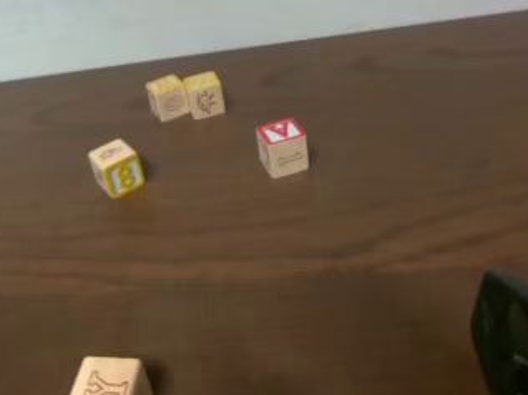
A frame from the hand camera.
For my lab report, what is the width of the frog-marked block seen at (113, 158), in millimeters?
34
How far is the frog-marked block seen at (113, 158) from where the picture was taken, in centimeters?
39.9
